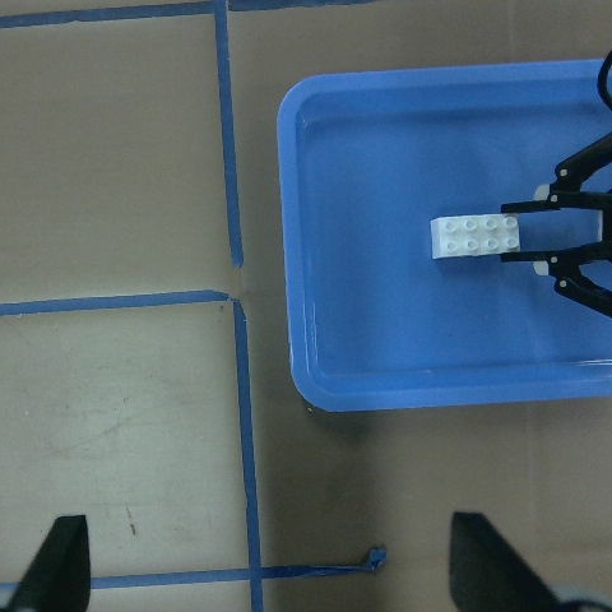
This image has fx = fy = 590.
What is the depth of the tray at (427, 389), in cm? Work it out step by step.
Real size ≈ 26.7 cm
Opposite edges: (445, 67), (464, 404)
Size in the image = √((464 − 445)² + (404 − 67)²) = 338 px
Distance from the camera = focal length × real size / size in the image = 590 × 26.7 / 338 = 46.6 cm
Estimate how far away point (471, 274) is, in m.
0.49
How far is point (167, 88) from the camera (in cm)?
50.0
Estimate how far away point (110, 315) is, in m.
0.51
